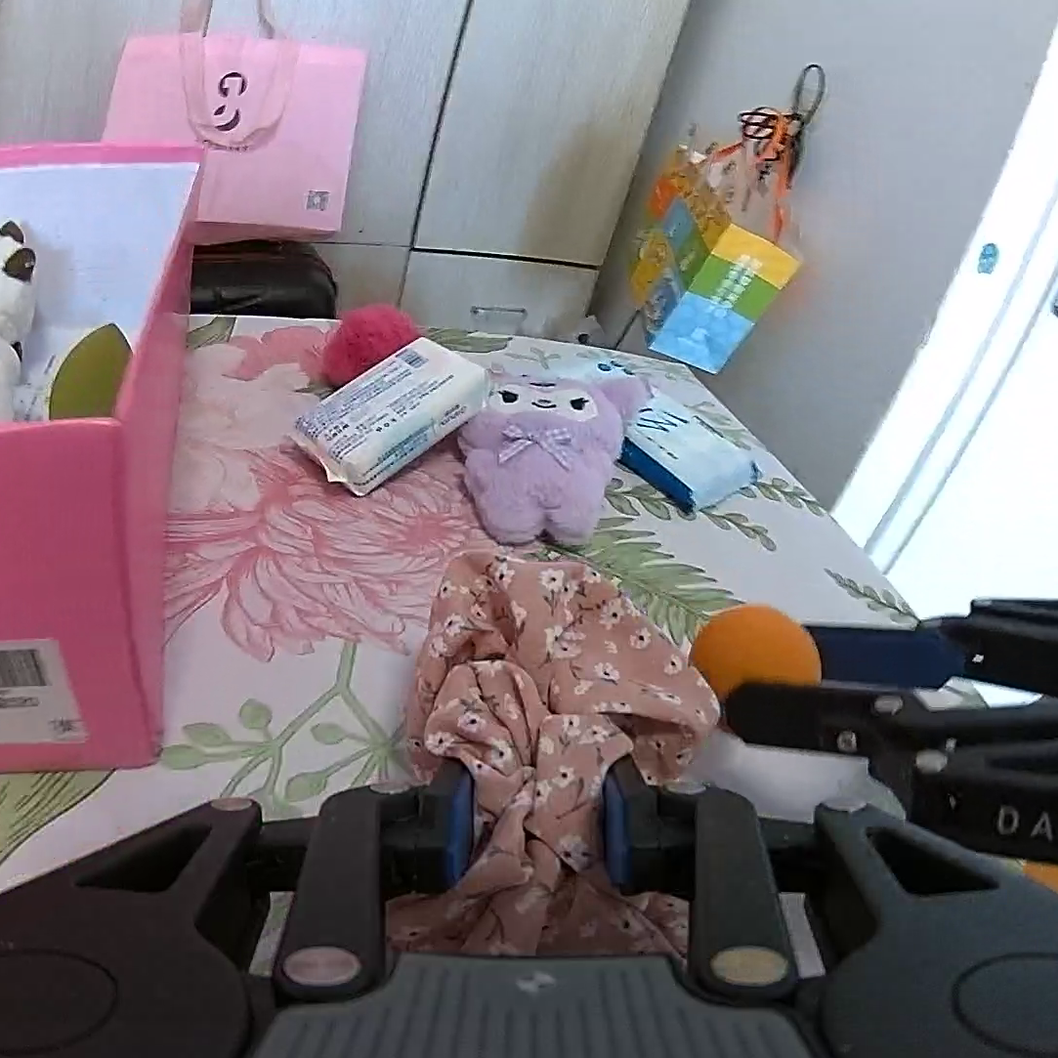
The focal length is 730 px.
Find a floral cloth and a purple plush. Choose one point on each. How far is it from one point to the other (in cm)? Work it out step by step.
Floral cloth: at (541, 676), depth: about 14.7 cm
Purple plush: at (541, 447), depth: about 29.9 cm
Offset in the image plane: about 7.5 cm
Depth offset = 29.9 - 14.7 = 15.2 cm
Total distance = sqrt(offset in the image plane^2 + depth offset^2) = sqrt(7.5^2 + 15.2^2) = 16.9 cm
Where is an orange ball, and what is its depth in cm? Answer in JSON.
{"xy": [753, 641], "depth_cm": 19.9}
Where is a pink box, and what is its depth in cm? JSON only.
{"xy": [10, 549], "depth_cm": 11.4}
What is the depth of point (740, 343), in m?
0.869
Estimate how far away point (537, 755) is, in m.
0.135
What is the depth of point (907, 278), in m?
0.632
